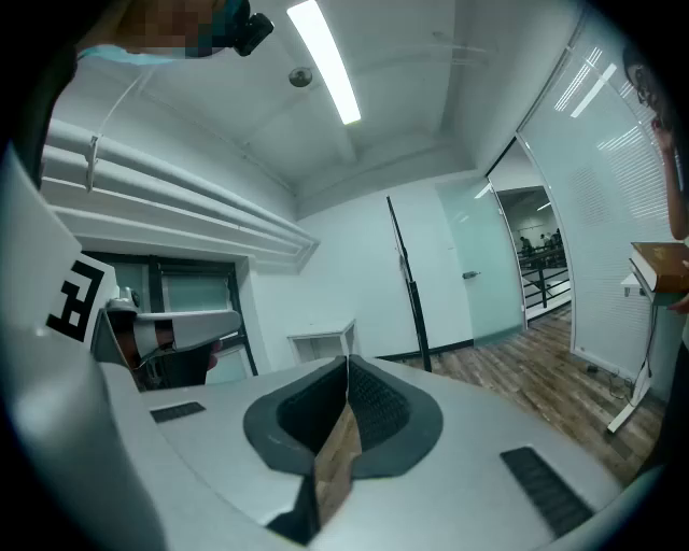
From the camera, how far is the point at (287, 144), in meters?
roughly 1.89 m
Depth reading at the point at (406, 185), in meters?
roughly 2.11 m
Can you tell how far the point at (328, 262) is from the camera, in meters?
roughly 2.47 m
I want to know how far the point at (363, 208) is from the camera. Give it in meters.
roughly 2.31 m
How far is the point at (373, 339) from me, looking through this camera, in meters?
roughly 2.26 m
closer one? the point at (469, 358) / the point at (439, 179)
the point at (469, 358)
